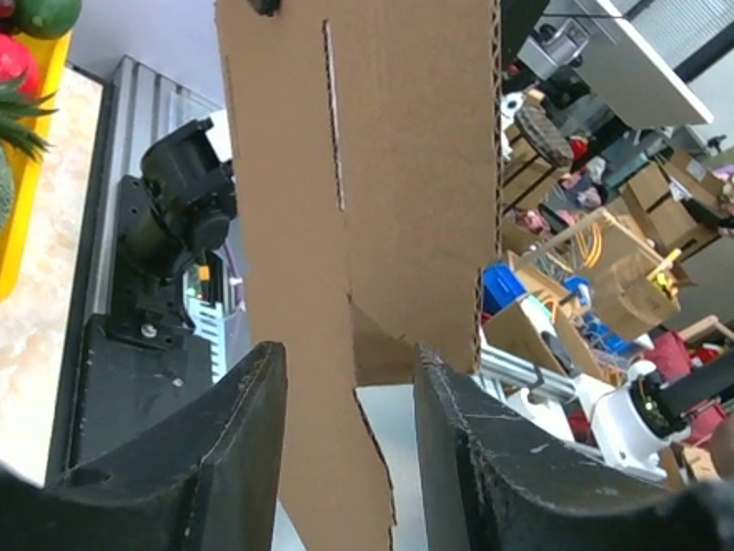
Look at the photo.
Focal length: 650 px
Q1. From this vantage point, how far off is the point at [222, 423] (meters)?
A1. Maybe 0.093 meters.

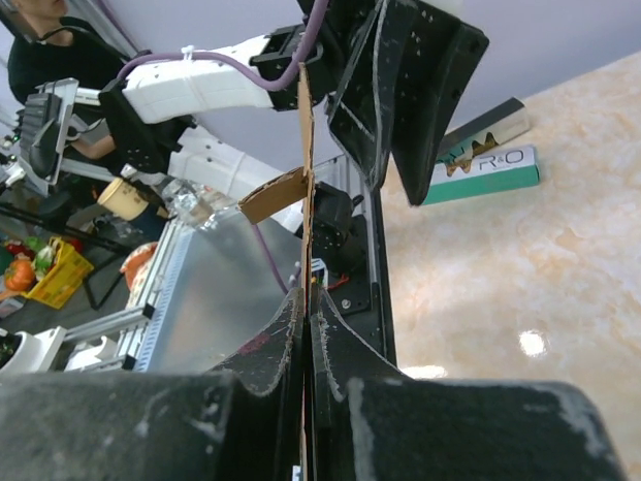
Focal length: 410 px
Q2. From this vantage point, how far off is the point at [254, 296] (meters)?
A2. Maybe 0.739 meters.

